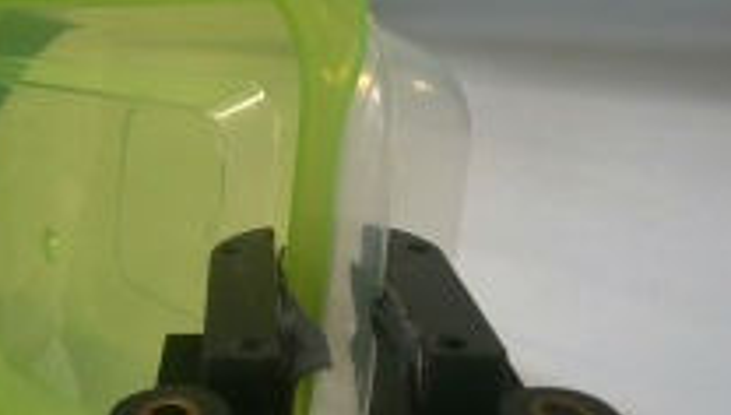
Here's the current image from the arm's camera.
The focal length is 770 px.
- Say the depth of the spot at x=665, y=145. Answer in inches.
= 8.5
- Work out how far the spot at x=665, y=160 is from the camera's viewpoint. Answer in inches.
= 8.4
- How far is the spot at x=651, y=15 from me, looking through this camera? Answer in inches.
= 9.4
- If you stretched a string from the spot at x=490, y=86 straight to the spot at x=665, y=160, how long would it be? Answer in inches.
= 2.6
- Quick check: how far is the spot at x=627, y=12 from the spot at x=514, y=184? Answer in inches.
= 2.5
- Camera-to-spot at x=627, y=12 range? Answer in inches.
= 9.7
